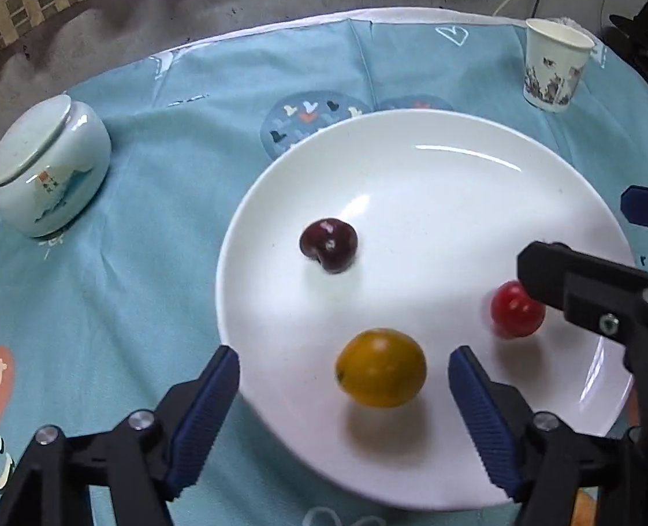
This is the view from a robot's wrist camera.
Prompt: Distance from camera to point 570,355 minus distance to point 97,454: what is it? A rough figure will do. Spell it out.
Response: Four inches.

Prompt: How far from point 349,467 is point 290,32? A rough figure will do. Spell it out.
Response: Seventeen inches.

Prompt: Who's farther from the camera here, point 349,467 or point 537,117?
Response: Point 537,117.

Prompt: does the camera sit more than 6.8 inches from point 290,32
(yes/no)
Response: Yes.

Prompt: How far into the scene is point 383,108, counting from the camera? A rough figure will do. Spell it out.
Response: Eleven inches.

Prompt: Can you measure point 462,392 to point 383,108? A rough figure will do. Spell it out.
Response: Ten inches.

Prompt: Please report the distance between the lens and point 462,392. A rough figure will do. Spell it out.
Response: Four inches.

